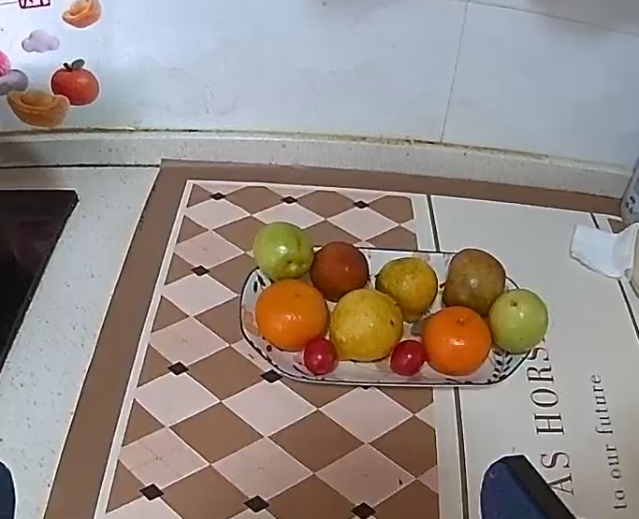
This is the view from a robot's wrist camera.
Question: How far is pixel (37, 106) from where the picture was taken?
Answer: 25.6 in.

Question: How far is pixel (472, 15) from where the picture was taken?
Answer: 22.5 in.

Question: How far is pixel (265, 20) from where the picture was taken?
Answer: 22.9 in.

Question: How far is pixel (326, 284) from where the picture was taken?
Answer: 20.7 in.

